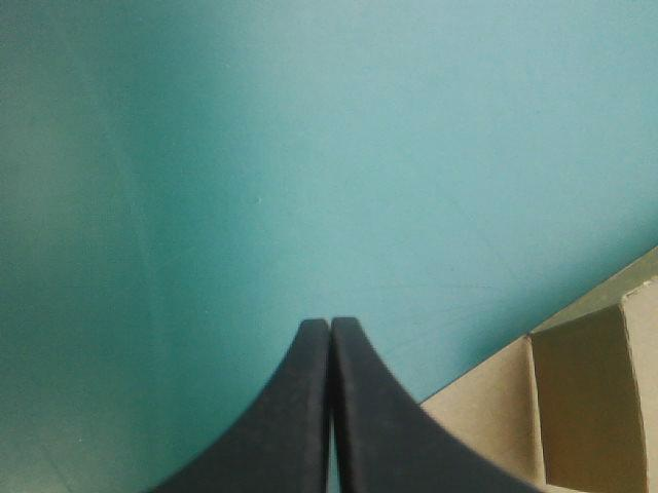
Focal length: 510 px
In this image, the depth of the spot at <459, 444> is roughly seven centimetres.
The camera sees the spot at <583, 210> at a depth of thirty-six centimetres.
For the spot at <23, 263> versus the spot at <345, 328>, closer to the camera is the spot at <345, 328>.
Seen from the camera, the spot at <50, 153> lies at a depth of thirty-two centimetres.
